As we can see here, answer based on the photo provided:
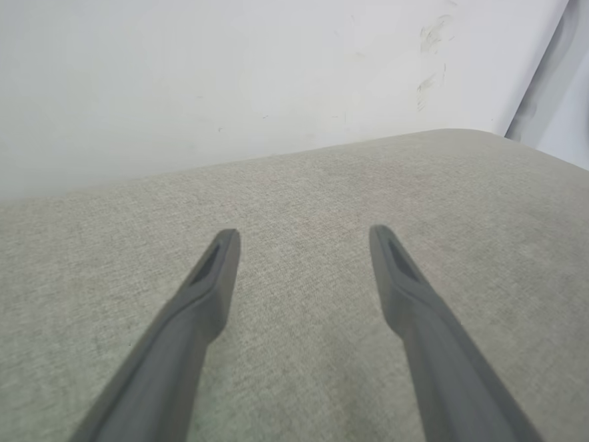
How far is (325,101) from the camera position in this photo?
20.98 inches

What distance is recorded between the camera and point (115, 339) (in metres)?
0.14

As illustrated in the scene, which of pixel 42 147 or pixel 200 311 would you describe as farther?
pixel 42 147

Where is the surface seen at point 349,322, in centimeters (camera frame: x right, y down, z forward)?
(2.7, 4.9, 15.8)

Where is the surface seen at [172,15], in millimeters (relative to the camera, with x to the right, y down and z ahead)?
(-134, -228, 361)

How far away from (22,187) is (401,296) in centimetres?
44.0

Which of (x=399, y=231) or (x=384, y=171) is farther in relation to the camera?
(x=384, y=171)

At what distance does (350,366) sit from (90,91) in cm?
38.5

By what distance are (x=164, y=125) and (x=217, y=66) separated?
100 millimetres

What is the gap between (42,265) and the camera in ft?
0.59

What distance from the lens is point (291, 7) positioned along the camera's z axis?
1.391 ft

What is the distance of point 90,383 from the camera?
128 mm

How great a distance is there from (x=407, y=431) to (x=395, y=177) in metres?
0.22

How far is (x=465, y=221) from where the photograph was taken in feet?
0.79

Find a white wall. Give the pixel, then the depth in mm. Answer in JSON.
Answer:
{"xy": [162, 71], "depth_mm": 386}

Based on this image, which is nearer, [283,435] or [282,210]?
[283,435]

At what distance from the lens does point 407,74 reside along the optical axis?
1.953 ft

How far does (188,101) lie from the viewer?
16.52 inches
